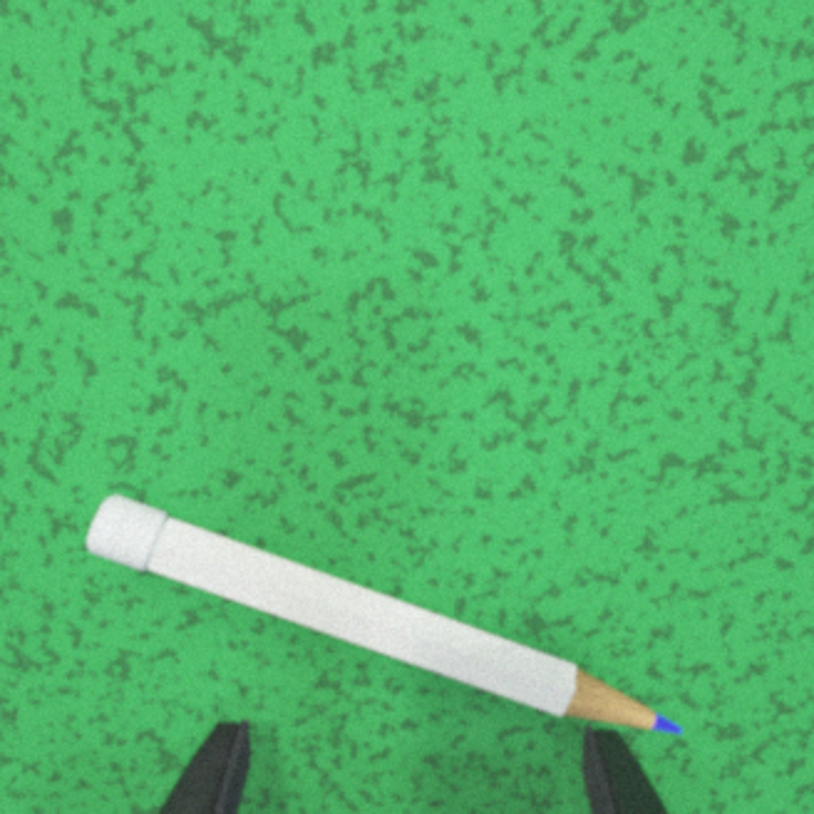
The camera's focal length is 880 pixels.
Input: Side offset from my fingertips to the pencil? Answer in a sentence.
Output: It's 1.1 centimeters to the left.
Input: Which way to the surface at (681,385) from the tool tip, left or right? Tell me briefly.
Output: Right for the surface at (681,385).
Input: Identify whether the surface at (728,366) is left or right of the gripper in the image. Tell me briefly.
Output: Should be right.
